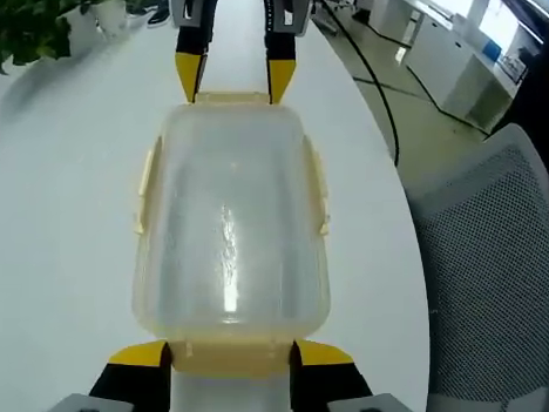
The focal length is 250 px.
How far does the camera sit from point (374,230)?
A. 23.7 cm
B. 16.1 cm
A
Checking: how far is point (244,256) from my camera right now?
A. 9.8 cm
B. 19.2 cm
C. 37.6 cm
B
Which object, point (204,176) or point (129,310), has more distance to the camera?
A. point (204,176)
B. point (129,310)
A
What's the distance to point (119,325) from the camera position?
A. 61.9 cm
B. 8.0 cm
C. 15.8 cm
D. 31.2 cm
C
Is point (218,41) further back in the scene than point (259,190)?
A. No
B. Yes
B
